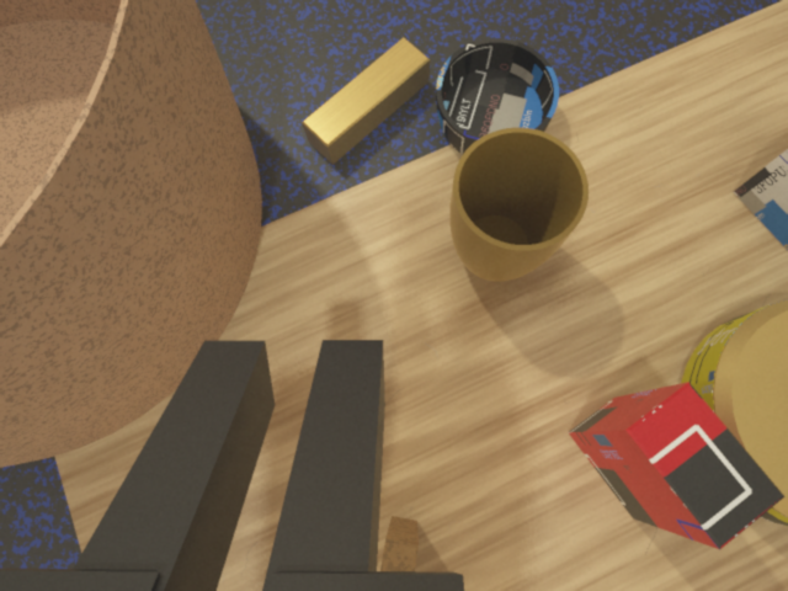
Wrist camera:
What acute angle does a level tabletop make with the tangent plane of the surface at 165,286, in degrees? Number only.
86
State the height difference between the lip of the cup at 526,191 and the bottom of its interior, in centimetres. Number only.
5.8
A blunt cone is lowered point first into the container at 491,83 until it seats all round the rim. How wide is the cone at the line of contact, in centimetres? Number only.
5.0
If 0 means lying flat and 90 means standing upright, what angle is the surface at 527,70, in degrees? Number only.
83
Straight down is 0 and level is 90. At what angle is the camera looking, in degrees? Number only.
15
